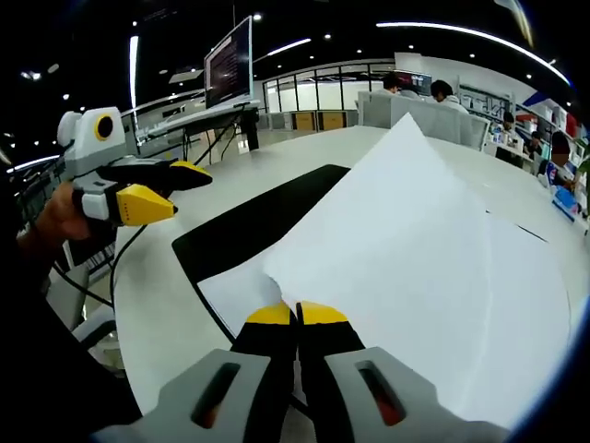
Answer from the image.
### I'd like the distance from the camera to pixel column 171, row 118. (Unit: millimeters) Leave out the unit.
4182

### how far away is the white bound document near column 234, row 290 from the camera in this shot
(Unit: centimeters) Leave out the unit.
14.1

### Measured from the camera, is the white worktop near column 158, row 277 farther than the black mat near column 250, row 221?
no

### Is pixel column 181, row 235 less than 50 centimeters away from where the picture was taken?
yes

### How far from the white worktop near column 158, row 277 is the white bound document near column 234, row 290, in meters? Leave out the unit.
0.093

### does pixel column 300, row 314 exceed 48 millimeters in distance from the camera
yes

